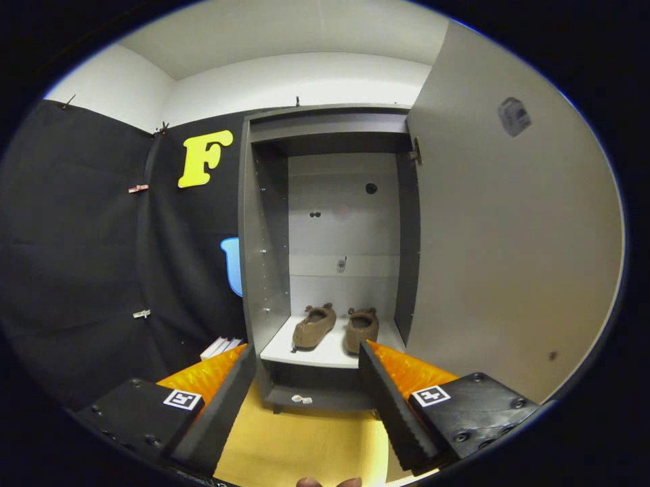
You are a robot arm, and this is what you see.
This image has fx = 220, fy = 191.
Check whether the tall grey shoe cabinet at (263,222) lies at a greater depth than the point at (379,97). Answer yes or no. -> No
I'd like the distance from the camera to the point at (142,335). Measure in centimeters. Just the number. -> 73.0
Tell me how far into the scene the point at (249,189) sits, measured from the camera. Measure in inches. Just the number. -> 17.3
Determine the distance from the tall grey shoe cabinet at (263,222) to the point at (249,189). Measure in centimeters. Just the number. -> 10.7
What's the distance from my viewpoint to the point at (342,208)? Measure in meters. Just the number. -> 0.683
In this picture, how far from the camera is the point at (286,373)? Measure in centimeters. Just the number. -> 59.6
